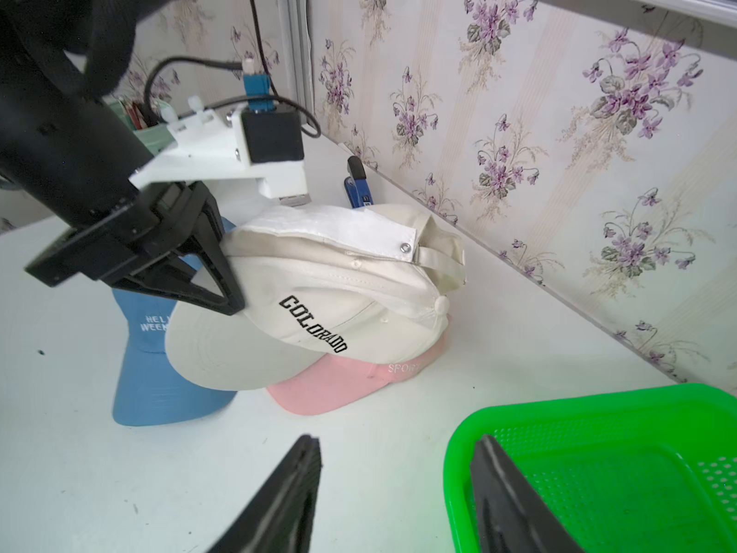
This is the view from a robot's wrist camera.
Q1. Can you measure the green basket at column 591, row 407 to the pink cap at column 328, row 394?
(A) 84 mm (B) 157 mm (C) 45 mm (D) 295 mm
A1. D

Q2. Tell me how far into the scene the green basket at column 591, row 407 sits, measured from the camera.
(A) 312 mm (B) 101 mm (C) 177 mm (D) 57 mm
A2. A

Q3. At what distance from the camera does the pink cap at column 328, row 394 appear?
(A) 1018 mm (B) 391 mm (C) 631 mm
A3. B

